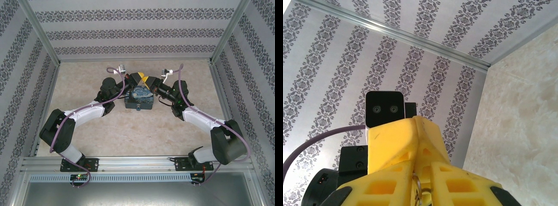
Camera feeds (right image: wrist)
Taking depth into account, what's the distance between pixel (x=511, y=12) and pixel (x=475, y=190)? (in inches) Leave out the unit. 23.3
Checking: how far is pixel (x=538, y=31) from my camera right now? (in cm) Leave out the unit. 51.2
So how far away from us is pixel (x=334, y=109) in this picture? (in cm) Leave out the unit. 71.7
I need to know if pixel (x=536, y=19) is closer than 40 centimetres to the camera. no
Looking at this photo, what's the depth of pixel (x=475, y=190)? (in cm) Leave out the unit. 6.3
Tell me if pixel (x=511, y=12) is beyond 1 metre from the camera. no
